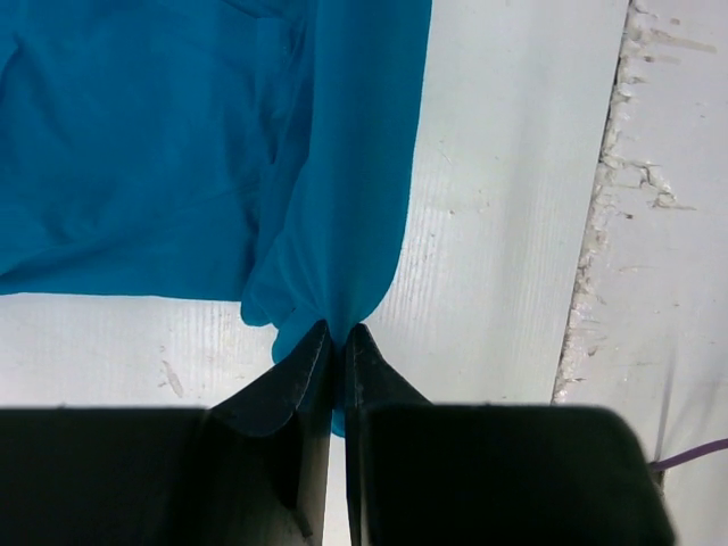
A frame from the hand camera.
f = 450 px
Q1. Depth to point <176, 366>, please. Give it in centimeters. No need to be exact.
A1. 30 centimeters

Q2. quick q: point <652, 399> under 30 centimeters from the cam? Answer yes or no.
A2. no

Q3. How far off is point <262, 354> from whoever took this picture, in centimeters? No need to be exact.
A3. 31 centimeters

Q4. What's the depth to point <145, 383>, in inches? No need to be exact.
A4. 12 inches

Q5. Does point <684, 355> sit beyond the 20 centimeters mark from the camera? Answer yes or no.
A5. yes

